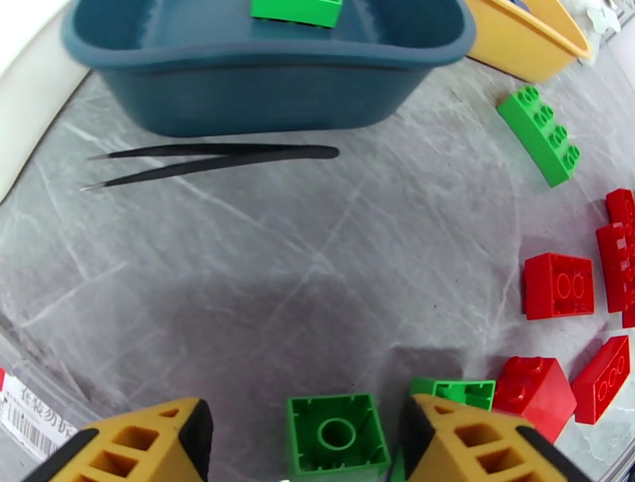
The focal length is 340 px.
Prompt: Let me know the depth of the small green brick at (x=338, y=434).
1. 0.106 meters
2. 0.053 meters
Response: 1

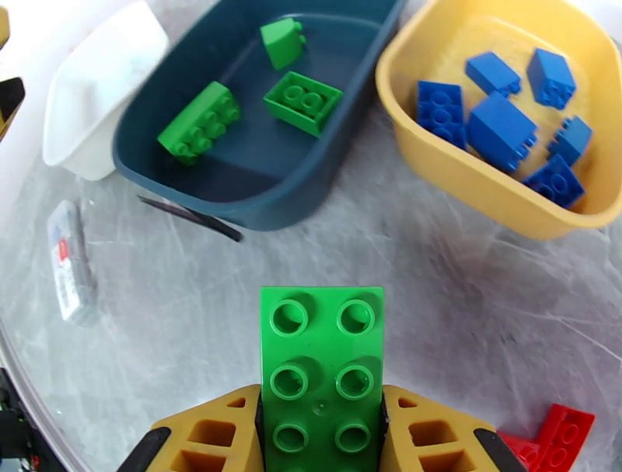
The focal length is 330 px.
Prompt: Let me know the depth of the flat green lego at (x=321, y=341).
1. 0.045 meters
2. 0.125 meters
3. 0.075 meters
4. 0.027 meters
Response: 3

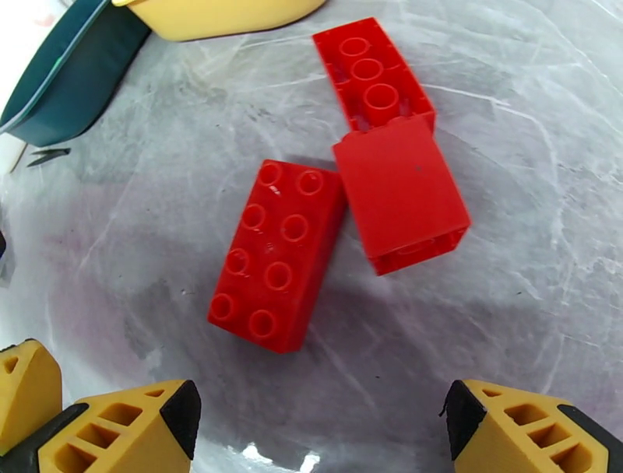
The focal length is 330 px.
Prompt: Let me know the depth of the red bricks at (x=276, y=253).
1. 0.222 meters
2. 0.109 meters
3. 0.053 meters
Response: 2

